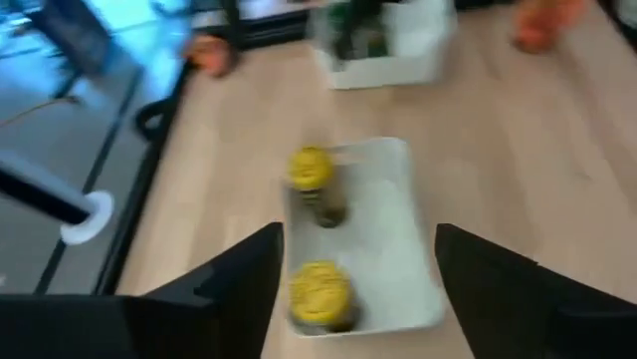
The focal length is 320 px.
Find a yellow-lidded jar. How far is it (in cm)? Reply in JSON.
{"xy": [313, 169], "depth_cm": 31.7}
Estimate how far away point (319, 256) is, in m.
0.385
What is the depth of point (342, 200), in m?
0.385
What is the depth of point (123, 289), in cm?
42.7
